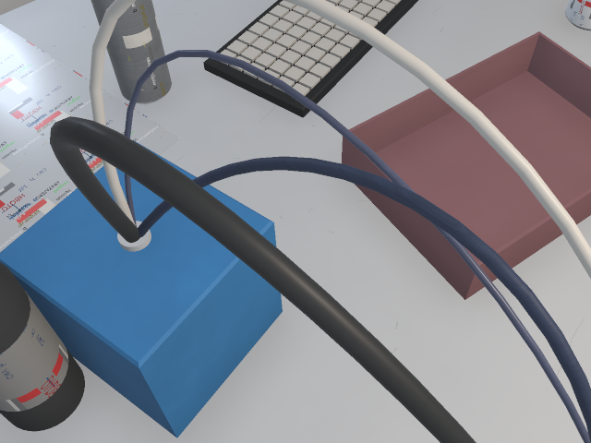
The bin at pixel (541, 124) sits 637 mm from the camera.
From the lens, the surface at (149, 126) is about 653 mm away.
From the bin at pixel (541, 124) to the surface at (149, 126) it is 392 mm.
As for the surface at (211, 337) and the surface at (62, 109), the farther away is the surface at (62, 109).
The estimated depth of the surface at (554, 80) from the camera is 658 mm.
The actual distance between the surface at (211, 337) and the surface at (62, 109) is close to 360 mm.
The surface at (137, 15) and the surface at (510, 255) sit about 388 mm from each other.
